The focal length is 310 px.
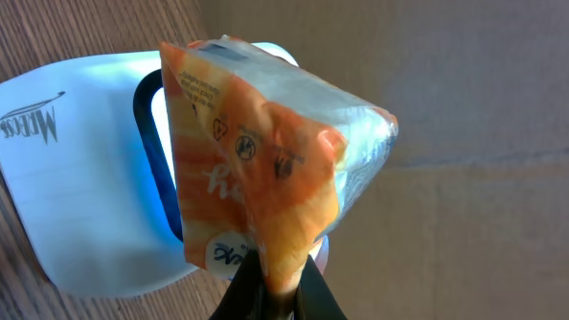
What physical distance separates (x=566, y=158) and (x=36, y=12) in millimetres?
275

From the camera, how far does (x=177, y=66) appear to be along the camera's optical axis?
0.074 meters

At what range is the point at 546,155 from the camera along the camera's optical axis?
0.166 m

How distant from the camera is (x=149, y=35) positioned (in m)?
0.194

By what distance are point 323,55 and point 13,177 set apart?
0.181m

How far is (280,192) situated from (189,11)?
20.7 centimetres

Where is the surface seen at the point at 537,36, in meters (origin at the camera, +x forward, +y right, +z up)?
(0.153, 0.128, 0.062)

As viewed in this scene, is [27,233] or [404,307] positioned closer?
[27,233]

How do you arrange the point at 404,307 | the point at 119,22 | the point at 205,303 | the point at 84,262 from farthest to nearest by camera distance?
the point at 404,307 > the point at 205,303 > the point at 119,22 > the point at 84,262

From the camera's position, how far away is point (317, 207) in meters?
0.066

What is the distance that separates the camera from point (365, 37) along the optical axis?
0.196 m

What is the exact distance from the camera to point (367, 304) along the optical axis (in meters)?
0.257

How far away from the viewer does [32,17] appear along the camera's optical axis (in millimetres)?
143

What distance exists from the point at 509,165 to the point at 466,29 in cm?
8.1

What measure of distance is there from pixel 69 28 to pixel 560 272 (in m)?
0.301

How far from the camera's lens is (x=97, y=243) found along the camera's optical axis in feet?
0.403

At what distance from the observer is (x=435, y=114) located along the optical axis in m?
0.188

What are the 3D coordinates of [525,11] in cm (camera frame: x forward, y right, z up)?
(15.3, 12.2, 7.5)

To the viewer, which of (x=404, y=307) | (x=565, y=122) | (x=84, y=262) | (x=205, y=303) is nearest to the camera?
(x=84, y=262)

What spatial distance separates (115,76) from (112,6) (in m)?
0.097

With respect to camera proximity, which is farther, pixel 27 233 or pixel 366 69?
pixel 366 69

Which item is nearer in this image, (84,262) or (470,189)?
(84,262)

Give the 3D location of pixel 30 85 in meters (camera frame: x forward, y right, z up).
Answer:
(0.114, -0.094, 0.027)
